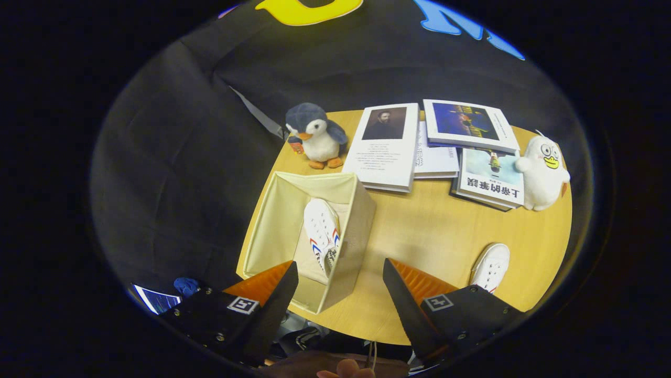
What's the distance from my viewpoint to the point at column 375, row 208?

The camera is 16.3 in from the point at column 375, row 208.

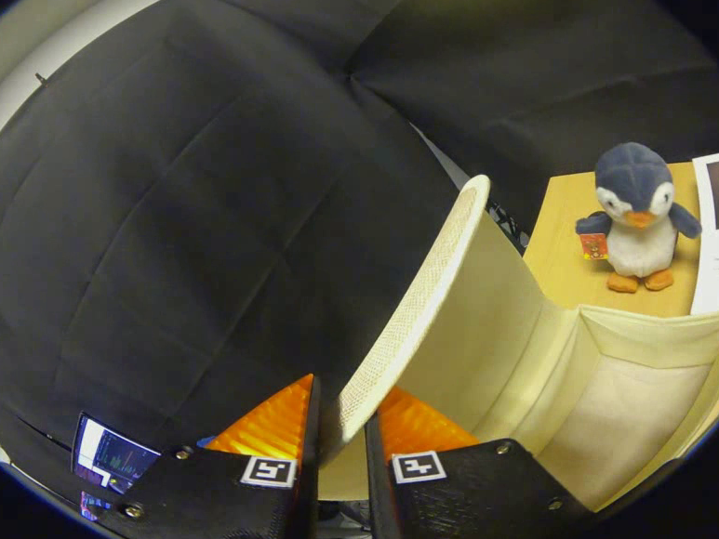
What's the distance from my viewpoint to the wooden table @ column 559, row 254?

The camera is 19.6 in from the wooden table @ column 559, row 254.

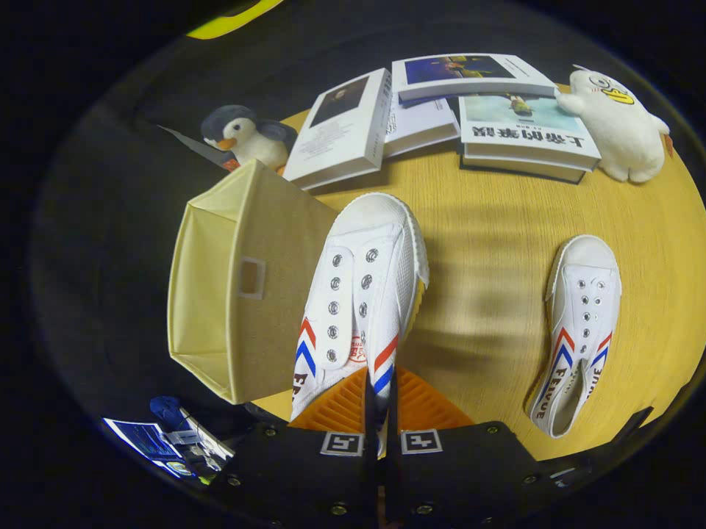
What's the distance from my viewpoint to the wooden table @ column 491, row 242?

The camera is 9.9 in from the wooden table @ column 491, row 242.

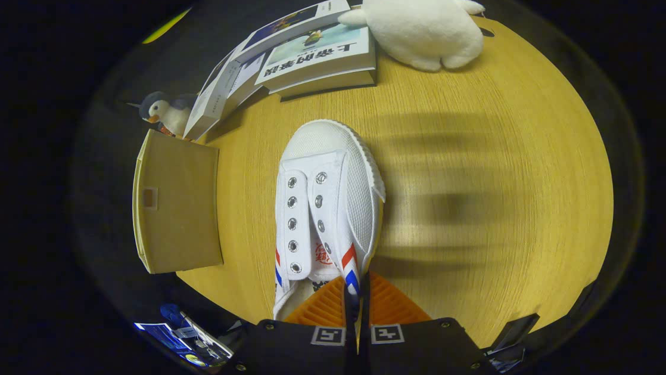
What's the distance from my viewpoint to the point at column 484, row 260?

The camera is 6.0 in from the point at column 484, row 260.

